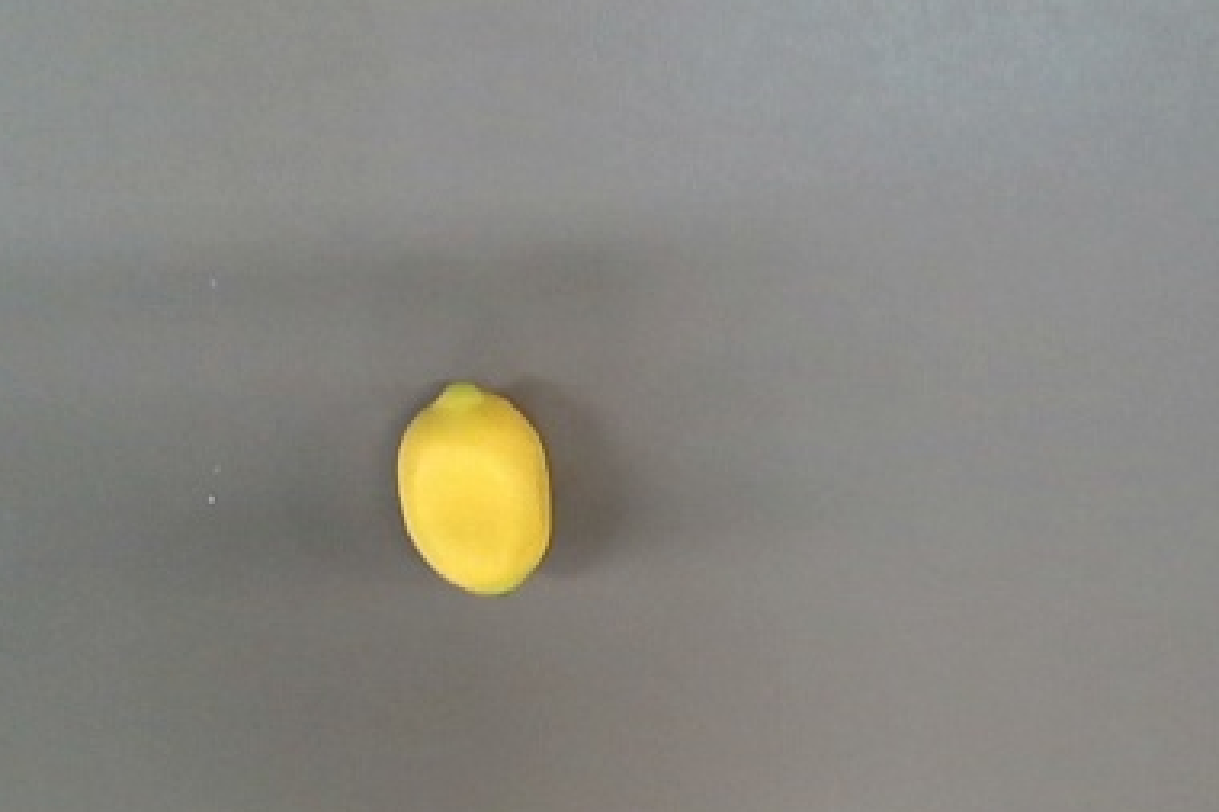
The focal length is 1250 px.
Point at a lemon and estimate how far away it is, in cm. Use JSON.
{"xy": [469, 457], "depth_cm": 49.4}
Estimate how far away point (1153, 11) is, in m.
0.497
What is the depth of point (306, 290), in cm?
52.9
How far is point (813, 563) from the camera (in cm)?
56.7
